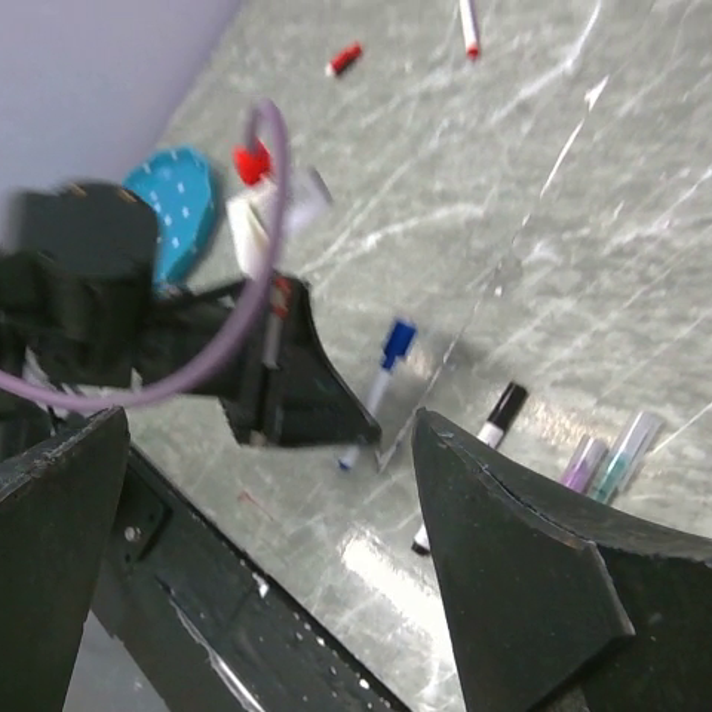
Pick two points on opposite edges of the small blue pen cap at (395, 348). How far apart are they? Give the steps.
True size ≈ 3.6 cm
Endpoints: (386, 370), (407, 322)
Apparent size = sqrt((407 - 386)^2 + (370 - 322)^2) = 52 px
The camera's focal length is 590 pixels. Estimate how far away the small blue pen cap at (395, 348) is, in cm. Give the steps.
Depth = focal length * true size / apparent size = 590 * 3.6 / 52 = 40.8 cm
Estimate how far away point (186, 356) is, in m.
0.309
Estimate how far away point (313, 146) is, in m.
0.566
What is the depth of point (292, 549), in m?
0.419
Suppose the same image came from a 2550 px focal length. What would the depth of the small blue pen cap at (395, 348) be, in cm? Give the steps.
Depth = focal length * true size / apparent size = 2550 * 3.6 / 52 = 176.5 cm
